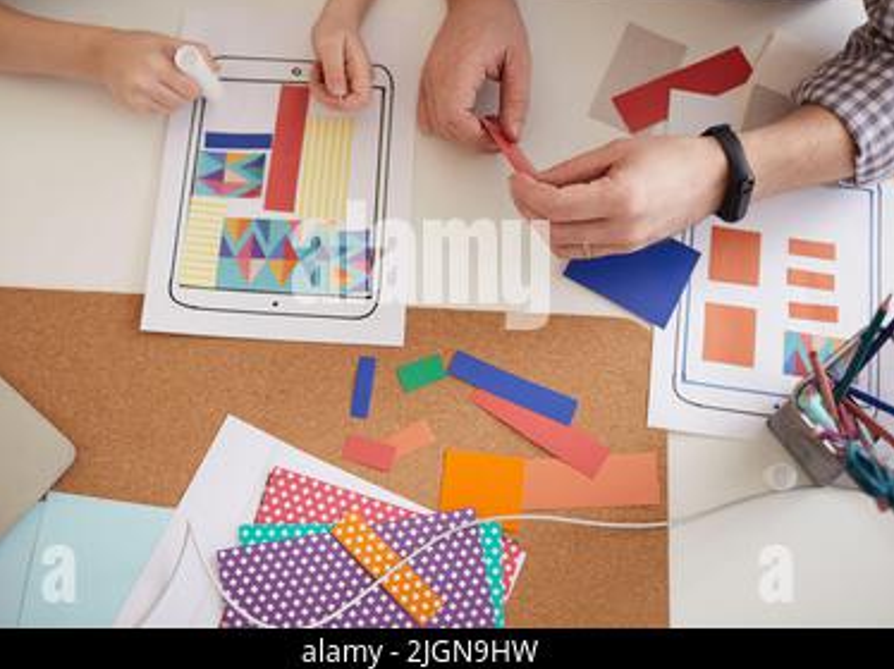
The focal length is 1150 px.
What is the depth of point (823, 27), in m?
1.042
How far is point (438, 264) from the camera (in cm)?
99.4
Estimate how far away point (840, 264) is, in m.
0.982
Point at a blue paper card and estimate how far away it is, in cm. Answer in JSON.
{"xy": [65, 565], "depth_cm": 93.7}
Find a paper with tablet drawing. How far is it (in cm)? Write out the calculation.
Position in the image: (283, 194)
Edge pixels: (259, 338), (304, 17)
Apparent span = √((304 − 259)² + (338 − 17)²) = 324 px
Physical span ≈ 28.6 cm
Distance = focal length × physical span / apparent span = 1150 × 28.6 / 324 = 101.5 cm
